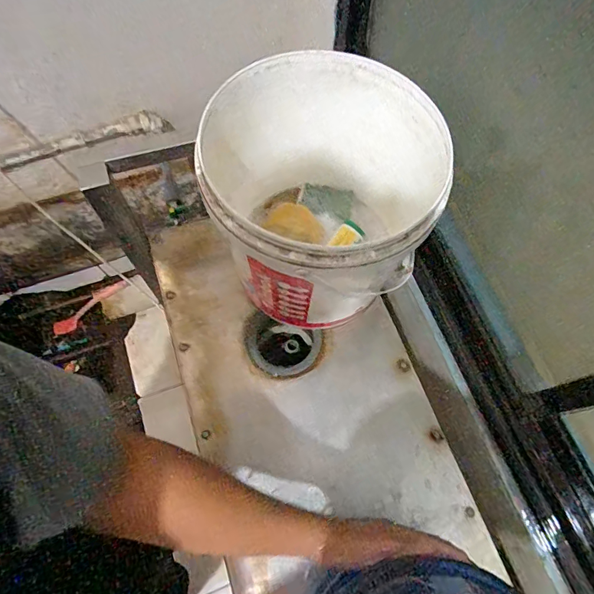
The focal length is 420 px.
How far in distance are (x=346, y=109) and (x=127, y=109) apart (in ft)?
1.760

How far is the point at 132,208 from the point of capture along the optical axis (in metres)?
1.207

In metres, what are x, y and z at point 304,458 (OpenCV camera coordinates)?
(0.012, 0.250, 0.659)

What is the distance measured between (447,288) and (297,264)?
0.368m

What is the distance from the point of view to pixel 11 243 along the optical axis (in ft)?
3.742

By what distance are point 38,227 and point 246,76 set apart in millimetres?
840

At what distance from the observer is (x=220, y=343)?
2.349 feet

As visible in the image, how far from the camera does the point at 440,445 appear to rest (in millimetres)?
666

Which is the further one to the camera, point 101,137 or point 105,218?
point 105,218

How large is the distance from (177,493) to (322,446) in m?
0.269

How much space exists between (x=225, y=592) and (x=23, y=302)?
3.514 feet

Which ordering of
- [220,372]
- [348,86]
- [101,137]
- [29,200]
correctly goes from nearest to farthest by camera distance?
1. [348,86]
2. [220,372]
3. [101,137]
4. [29,200]

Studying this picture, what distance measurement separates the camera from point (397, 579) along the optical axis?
41.1 cm

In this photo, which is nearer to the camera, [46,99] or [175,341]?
[175,341]

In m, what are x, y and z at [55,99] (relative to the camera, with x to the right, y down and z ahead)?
(-0.458, -0.374, 0.810)

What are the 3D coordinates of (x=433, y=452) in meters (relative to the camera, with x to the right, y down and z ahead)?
(0.215, 0.245, 0.659)

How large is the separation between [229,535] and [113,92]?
799 millimetres

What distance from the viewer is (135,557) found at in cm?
73.7

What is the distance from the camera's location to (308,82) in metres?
0.592

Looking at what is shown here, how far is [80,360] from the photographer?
5.046 ft

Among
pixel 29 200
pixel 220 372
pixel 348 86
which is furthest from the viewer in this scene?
pixel 29 200

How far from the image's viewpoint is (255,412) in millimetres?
680

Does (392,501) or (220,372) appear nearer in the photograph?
(392,501)
